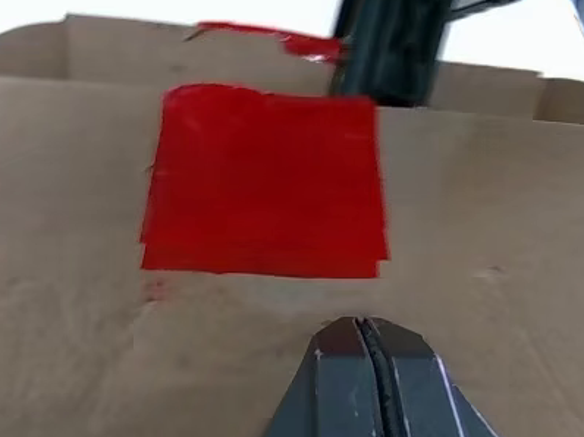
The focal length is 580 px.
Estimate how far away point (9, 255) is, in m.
0.104
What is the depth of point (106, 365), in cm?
9.6
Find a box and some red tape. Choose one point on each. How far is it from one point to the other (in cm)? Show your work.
Box: pixel (59, 392), depth ≈ 9.3 cm
Red tape: pixel (267, 186), depth ≈ 11.3 cm
Difference across the image ≈ 4.9 cm
Depth difference = 11.3 - 9.3 = 2.0 cm
Total distance = √(difference across the image² + depth difference²) = √(4.9² + 2.0²) = 5.3 cm
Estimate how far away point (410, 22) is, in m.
0.136
